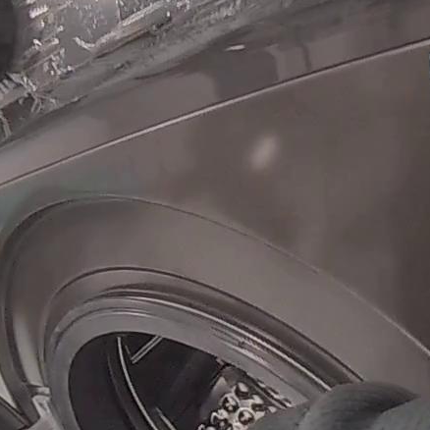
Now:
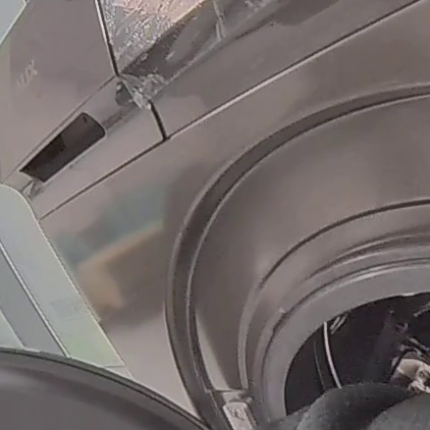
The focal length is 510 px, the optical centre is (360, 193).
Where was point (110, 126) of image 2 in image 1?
out of view
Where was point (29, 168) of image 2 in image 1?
out of view
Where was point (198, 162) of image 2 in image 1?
[0, 214]
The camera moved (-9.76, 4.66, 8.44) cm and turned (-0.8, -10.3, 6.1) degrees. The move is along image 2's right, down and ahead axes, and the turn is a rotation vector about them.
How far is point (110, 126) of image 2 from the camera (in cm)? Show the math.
Match in image 1: out of view, so can't triangulate
Estimated depth: about 26.4 cm
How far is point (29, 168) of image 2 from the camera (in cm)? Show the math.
Match in image 1: out of view, so can't triangulate
Estimated depth: about 32.5 cm
